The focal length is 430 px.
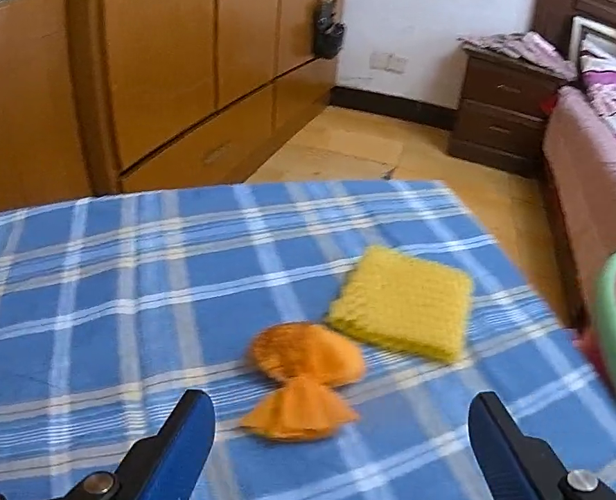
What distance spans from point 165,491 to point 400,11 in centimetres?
219.2

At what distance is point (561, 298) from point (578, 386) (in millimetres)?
1088

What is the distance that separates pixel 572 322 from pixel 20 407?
121.5cm

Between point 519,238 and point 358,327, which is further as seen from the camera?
point 519,238

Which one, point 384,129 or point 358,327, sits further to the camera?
point 384,129

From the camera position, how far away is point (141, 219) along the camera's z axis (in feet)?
1.128

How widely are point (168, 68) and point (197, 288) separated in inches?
30.31

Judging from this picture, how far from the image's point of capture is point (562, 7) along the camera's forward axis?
149.4 centimetres

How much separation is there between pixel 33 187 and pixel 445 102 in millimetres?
1916

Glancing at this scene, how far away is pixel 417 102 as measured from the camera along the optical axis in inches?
81.35

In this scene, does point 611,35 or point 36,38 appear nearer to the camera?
point 36,38

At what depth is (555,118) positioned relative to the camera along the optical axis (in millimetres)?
1441

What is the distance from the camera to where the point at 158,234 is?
32.8cm

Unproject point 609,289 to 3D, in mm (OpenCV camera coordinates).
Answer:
(222, 25, 258)

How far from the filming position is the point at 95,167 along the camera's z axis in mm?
809

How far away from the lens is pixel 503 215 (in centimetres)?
148.0

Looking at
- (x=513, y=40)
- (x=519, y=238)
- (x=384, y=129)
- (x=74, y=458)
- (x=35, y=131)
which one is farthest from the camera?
(x=384, y=129)

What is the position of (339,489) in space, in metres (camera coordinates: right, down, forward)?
(0.013, 0.112, 0.177)

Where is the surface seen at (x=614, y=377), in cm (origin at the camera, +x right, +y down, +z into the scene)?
(20.0, 8.0, 21.6)

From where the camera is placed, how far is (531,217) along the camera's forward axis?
4.861ft

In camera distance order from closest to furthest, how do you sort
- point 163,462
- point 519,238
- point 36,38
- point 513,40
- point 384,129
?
point 163,462 → point 36,38 → point 519,238 → point 513,40 → point 384,129

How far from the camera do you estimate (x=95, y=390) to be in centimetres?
21.1

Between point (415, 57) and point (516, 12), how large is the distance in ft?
1.875
